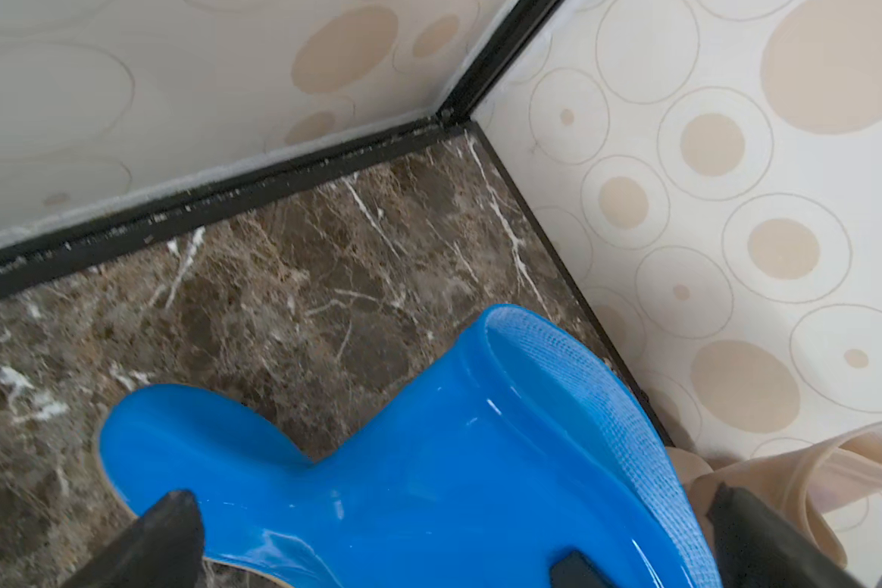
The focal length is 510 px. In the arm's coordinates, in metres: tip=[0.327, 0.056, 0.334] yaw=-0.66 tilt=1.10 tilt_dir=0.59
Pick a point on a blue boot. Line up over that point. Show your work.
Blue boot: pixel (512, 466)
Spot straight below the gripper: (225, 544)
Offset right in the image: about 0.074 m
Offset up in the image: about 0.022 m
Image right, in the arm's axes = (cos(yaw), sin(yaw)) = (cos(-0.66), sin(-0.66)) = (0.790, -0.613)
Image up, in the arm's axes = (-sin(yaw), cos(yaw)) = (0.613, 0.790)
Move = offset right * image right + offset up * image up = 0.074 * (0.790, -0.613) + 0.022 * (0.613, 0.790) = (0.072, -0.028) m
Target = tip + move = (0.327, 0.056) + (0.072, -0.028) = (0.399, 0.028) m
Distance to move = sqrt(0.072^2 + (-0.028)^2) = 0.077 m
Lined up to begin with (within 0.02 m)? 0.077 >= 0.02, so no
